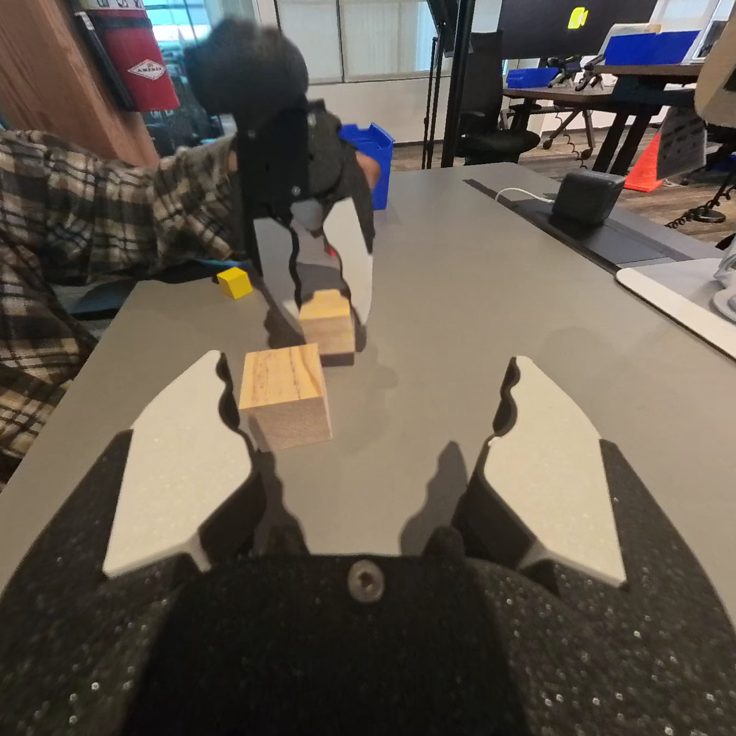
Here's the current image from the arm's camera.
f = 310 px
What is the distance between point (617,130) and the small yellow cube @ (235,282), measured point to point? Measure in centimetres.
273.6
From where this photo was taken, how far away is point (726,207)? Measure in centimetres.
251.8
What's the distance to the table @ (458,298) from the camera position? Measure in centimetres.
34.8
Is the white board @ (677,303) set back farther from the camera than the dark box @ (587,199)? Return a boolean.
False
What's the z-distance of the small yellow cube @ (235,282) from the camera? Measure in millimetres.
350
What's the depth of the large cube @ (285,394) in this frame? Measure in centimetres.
18.9
